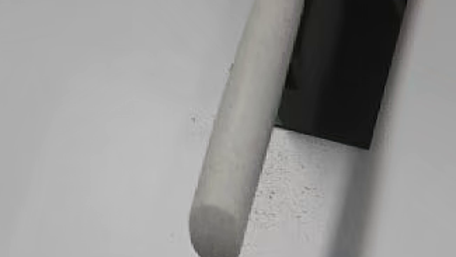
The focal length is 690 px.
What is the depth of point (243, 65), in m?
0.229
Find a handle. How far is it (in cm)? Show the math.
Pixel: (247, 111)
Opposite edges: (231, 75), (282, 88)
Size in the image = √((282 - 231)² + (88 - 75)²) = 53 px
True size ≈ 1.8 cm
Distance from the camera = focal length × true size / size in the image = 690 × 1.8 / 53 = 23.4 cm
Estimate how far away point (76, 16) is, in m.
0.392
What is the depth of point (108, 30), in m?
0.389
